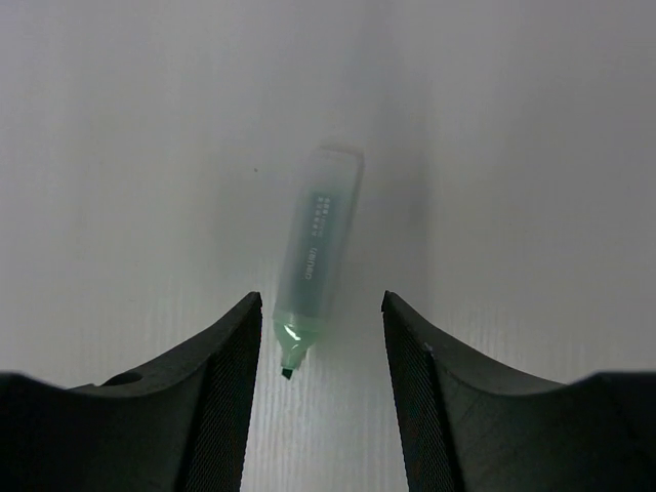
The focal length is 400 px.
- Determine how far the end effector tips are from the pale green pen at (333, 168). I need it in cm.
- 6.9 centimeters
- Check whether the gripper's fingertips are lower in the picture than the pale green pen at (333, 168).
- yes
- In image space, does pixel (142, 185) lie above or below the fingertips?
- above
